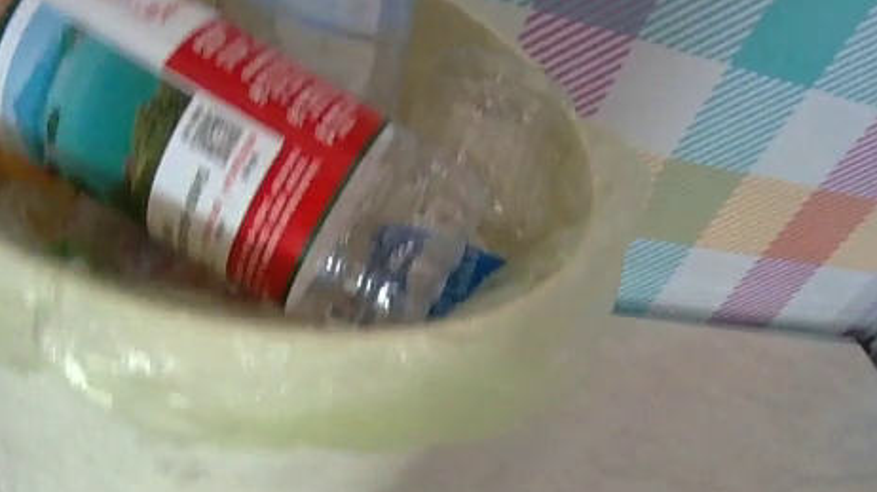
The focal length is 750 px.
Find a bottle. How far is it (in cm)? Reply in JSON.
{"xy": [12, 23], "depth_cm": 18.9}
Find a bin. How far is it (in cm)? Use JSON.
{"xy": [173, 462], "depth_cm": 22.7}
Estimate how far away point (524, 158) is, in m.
0.322
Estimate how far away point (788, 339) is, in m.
0.824
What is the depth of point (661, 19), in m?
0.533
